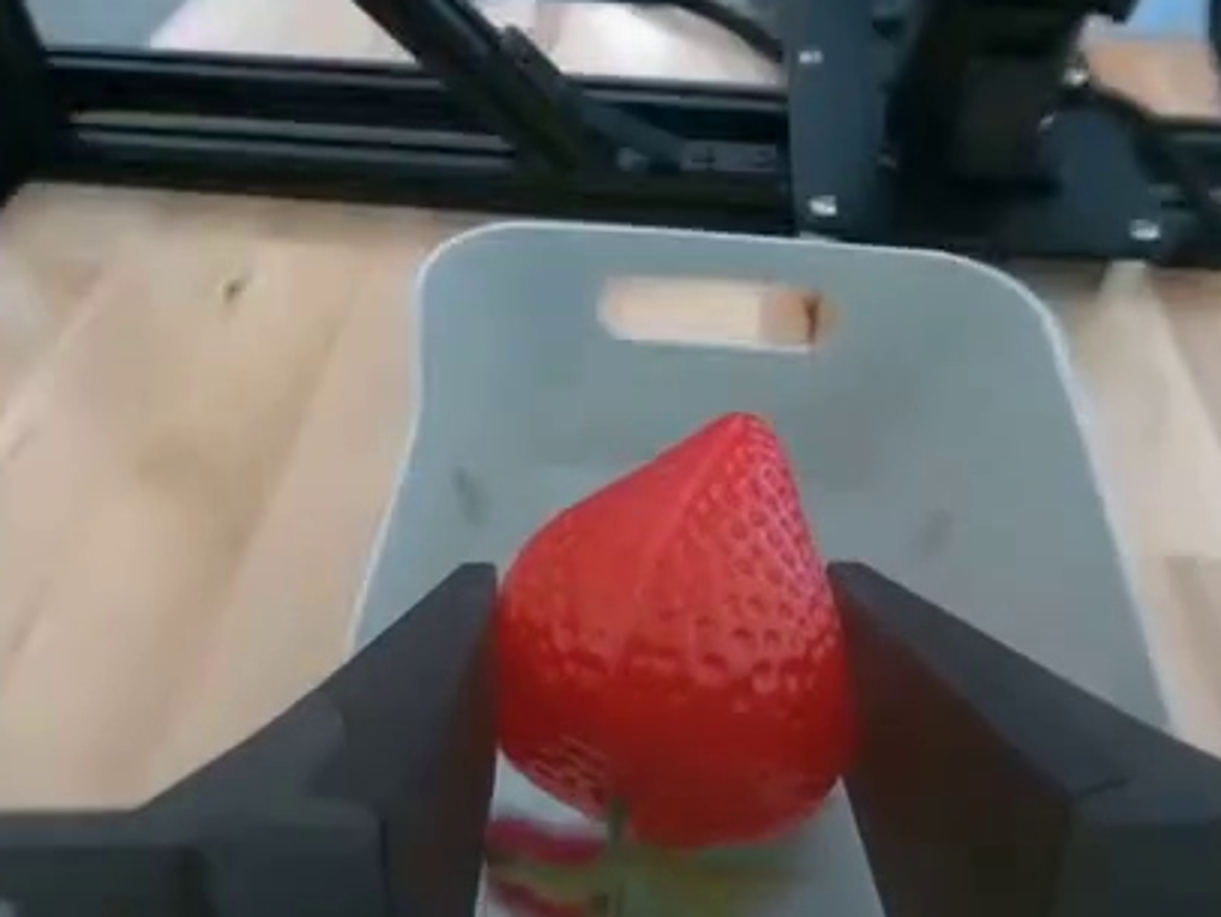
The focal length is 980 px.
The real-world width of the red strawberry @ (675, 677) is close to 3.3 centimeters.
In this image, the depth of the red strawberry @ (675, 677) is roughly 8.6 centimeters.
